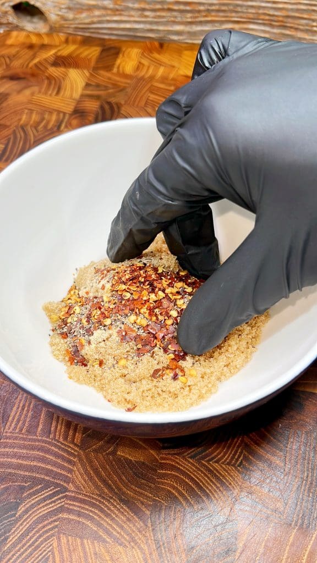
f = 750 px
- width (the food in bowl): 9 cm
